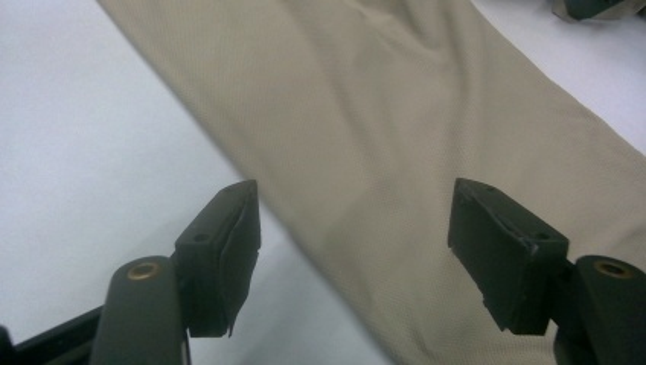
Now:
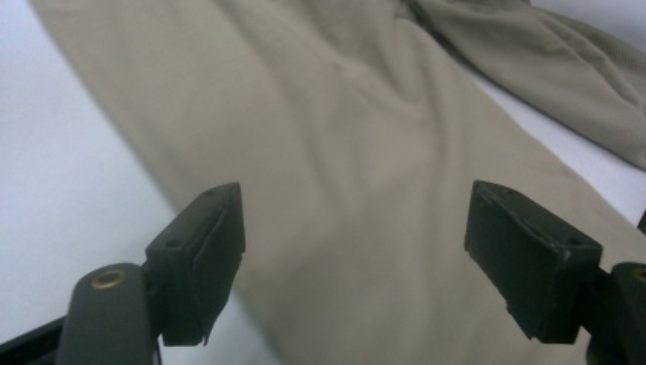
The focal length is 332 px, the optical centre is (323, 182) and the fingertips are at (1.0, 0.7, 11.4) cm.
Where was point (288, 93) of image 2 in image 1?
[316, 40]
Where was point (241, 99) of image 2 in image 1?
[272, 46]
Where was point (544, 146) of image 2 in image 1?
[561, 88]
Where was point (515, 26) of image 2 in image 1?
out of view
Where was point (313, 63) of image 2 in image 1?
[338, 9]
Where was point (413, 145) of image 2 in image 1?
[436, 87]
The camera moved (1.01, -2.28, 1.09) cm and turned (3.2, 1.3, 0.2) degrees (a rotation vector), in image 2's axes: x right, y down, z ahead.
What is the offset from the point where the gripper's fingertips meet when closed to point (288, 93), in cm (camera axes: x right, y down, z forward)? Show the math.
Match in image 1: (316, 40)
Lens distortion: small
Corrected for the turn = (316, 40) rotated by (-3.2, -1.3, -0.2) degrees = (308, 61)
Disparity in y = 61 - 93 = -32 px
Pixels from centre = 61 - 182 = -121 px
Depth = (focal length * move down - pixels from centre * move ahead) / disparity = (332 * (-2.28) - (-121) * 1.09) / (-32) = (-756.96 - (-131.89)) / (-32) = -625.07 / (-32) = 19.5 cm
Right of the camera = (x - centre x) * depth / focal length = (288 - 323) * 19.5 / 332 = -2.1 cm
Down from the camera = (y - centre y) * depth / focal length = (93 - 182) * 19.5 / 332 = -5.2 cm
Offset = (right, down, depth) - fingertips = (-2.1, -5.2, 19.5) - (1.0, 0.7, 11.4) = (-3.1, -5.9, 8.1) cm
Between the fingers? no
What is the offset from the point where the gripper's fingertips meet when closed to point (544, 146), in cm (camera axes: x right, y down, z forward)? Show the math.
Match in image 1: (561, 88)
Lens distortion: small
Corrected for the turn = (561, 88) rotated by (-3.2, -1.3, -0.2) degrees = (546, 108)
Disparity in y = 108 - 146 = -38 px
Pixels from centre = 108 - 182 = -74 px
Depth = (focal length * move down - pixels from centre * move ahead) / disparity = (332 * (-2.28) - (-74) * 1.09) / (-38) = (-756.96 - (-80.66)) / (-38) = -676.3 / (-38) = 17.8 cm
Right of the camera ~ 12.0 cm
Down from the camera ~ -2.0 cm
Offset = (right, down, depth) - fingertips = (12.0, -2.0, 17.8) - (1.0, 0.7, 11.4) = (11.0, -2.7, 6.4) cm
Between the fingers? no
